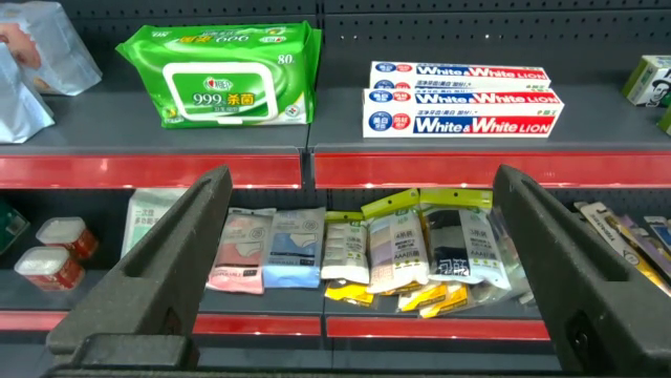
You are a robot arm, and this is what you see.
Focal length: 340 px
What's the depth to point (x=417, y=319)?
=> Around 26.8 inches
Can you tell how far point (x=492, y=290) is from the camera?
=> Around 25.3 inches
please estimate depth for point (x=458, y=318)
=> Around 26.6 inches
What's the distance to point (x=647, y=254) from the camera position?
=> Around 26.1 inches
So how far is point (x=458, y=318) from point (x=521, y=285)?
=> Around 5.2 inches
